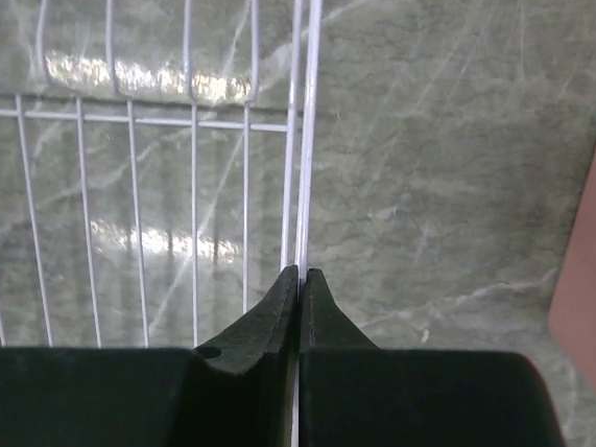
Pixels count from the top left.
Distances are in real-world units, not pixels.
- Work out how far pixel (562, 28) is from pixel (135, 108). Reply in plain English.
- A straight line from pixel (562, 28) to pixel (135, 108) would be 236 mm long.
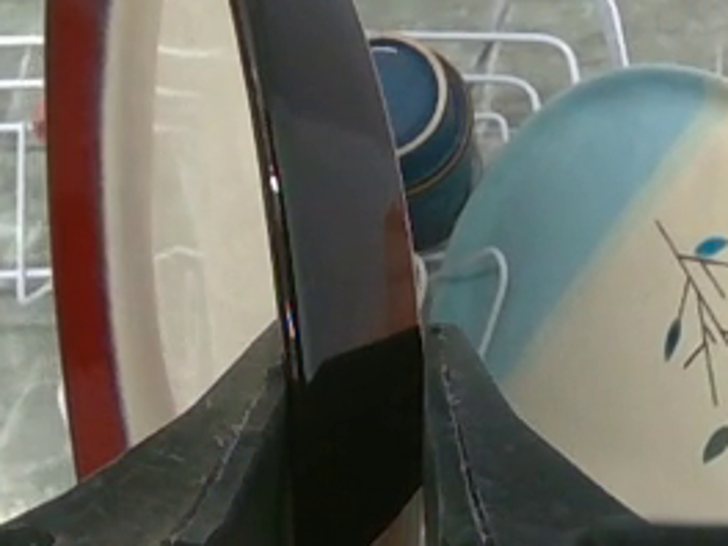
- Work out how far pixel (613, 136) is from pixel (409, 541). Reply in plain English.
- A straight line from pixel (613, 136) to pixel (409, 541) would be 245 mm long.
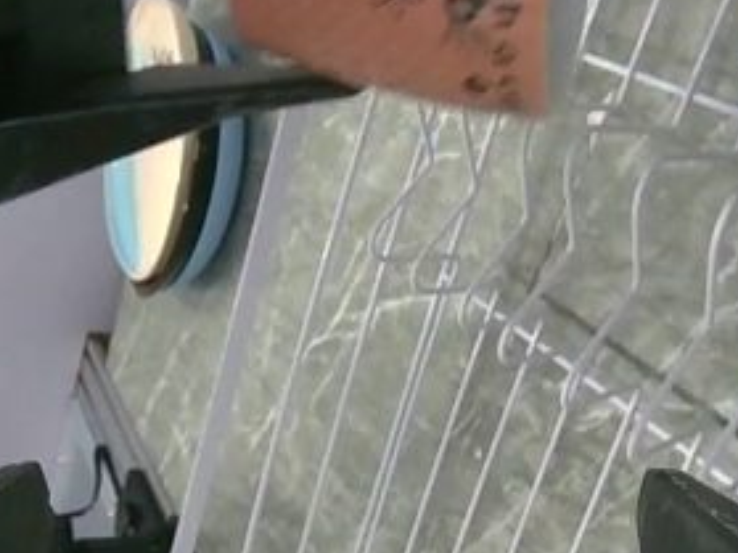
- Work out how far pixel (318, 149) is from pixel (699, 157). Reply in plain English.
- A straight line from pixel (318, 149) to pixel (699, 157) would be 304 mm long.
